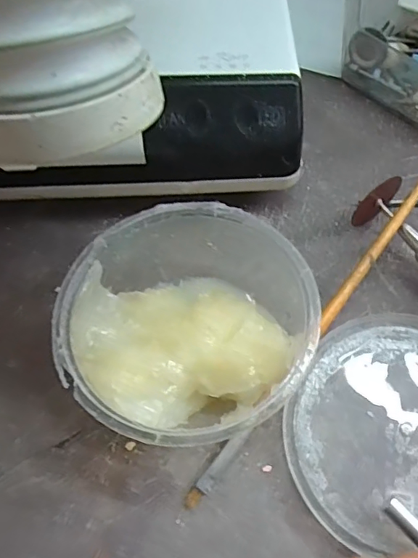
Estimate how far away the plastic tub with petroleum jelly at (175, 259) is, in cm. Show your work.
Edge pixels: (51, 322), (319, 322)
Physical size ≈ 11.7 cm
Size in pixels = 319 − 51 = 268 px
Focal length ≈ 520 px
Distance from the camera = focal length × physical size ÷ size in pixels = 520 × 11.7 ÷ 268 = 22.7 cm
